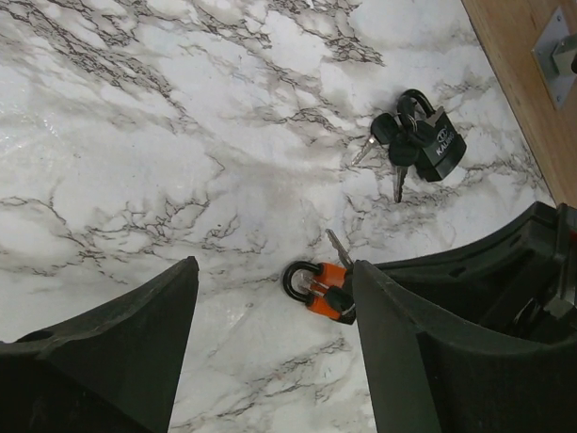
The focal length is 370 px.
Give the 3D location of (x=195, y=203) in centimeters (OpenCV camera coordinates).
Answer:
(-6.5, -0.9, 25.9)

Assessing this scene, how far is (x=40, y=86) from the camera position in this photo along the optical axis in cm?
21.0

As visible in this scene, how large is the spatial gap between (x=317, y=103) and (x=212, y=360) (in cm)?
22.1

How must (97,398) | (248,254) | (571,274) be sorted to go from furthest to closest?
1. (248,254)
2. (571,274)
3. (97,398)

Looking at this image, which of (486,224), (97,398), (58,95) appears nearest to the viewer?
(97,398)

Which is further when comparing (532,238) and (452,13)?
(452,13)

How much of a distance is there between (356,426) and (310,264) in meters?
0.173

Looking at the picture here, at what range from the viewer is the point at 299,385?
1.012 feet

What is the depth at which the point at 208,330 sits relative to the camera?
0.266 meters

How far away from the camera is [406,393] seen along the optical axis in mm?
83

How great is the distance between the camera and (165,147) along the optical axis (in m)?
0.247

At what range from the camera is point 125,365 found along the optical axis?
84 mm

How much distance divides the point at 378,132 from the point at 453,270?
0.589ft

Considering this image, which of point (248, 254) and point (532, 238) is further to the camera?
point (248, 254)

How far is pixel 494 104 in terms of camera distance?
0.448 metres

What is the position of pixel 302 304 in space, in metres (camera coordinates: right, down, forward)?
(0.012, 0.074, 0.308)

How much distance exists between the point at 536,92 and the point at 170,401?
0.551 m

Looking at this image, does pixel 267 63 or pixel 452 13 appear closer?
pixel 267 63

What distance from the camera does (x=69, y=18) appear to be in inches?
8.54

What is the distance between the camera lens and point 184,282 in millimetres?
129

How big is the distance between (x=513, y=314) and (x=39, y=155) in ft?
0.865

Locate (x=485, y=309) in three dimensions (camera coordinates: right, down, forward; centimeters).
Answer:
(10.0, 4.7, 18.4)

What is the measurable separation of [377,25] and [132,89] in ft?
0.768
